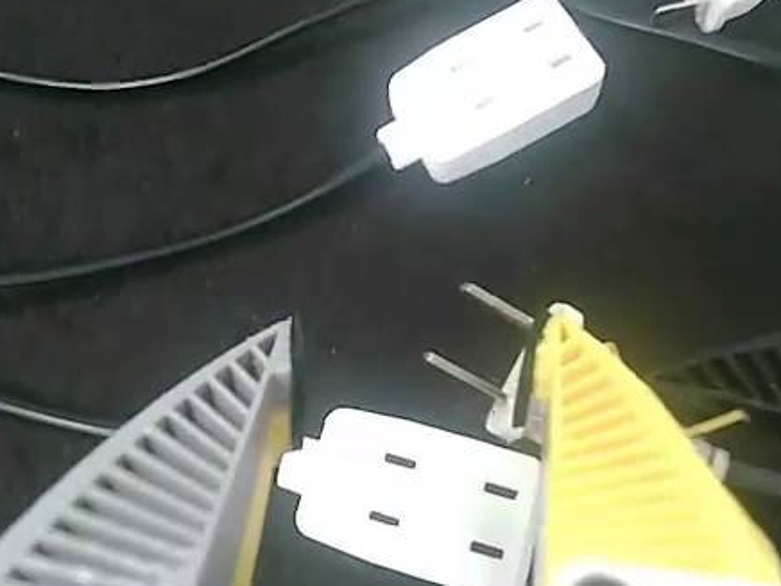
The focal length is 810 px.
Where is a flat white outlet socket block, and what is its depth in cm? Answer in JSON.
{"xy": [407, 497], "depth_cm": 16.8}
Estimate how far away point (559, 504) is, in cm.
8.4
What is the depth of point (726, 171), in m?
0.214
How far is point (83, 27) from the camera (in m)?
0.227
